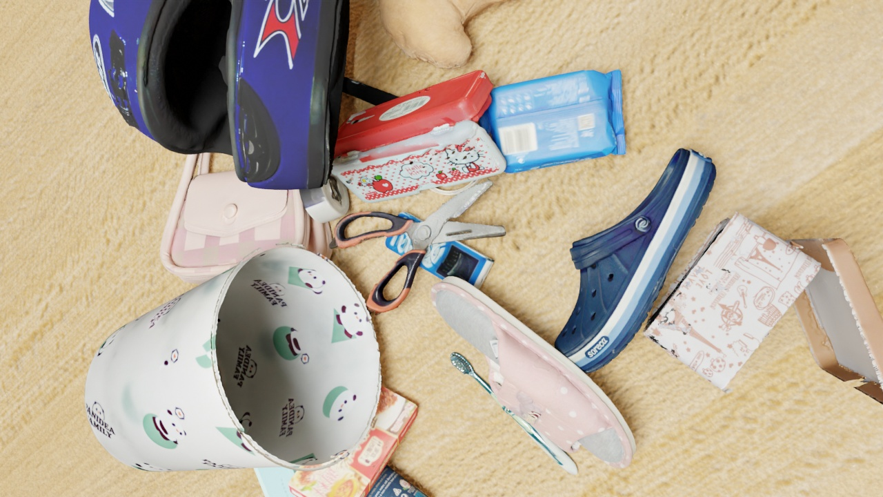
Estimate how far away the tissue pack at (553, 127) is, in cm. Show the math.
Edge pixels: (479, 123), (622, 99)
Real size parallel to the image plane ≈ 15.6 cm
Size in the image = √((622 − 479)² + (123 − 99)²) = 145 px
Focal length ≈ 630 px
Depth = focal length × real size ÷ size in the image = 630 × 15.6 ÷ 145 = 67.8 cm
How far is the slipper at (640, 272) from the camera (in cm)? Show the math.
Edge pixels: (681, 148), (572, 361)
Real size parallel to the image plane ≈ 24.0 cm
Size in the image = √((681 − 572)² + (361 − 148)²) = 239 px
Depth = focal length × real size ÷ size in the image = 630 × 24.0 ÷ 239 = 63.3 cm
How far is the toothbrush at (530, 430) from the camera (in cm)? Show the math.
Edge pixels: (451, 354), (577, 473)
Real size parallel to the image plane ≈ 19.6 cm
Size in the image = √((577 − 451)² + (473 − 354)²) = 173 px
Depth = focal length × real size ÷ size in the image = 630 × 19.6 ÷ 173 = 71.4 cm
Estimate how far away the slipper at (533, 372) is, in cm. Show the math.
Edge pixels: (431, 294), (634, 453)
Real size parallel to the image plane ≈ 27.3 cm
Size in the image = √((634 − 431)² + (453 − 294)²) = 258 px
Depth = focal length × real size ÷ size in the image = 630 × 27.3 ÷ 258 = 66.7 cm
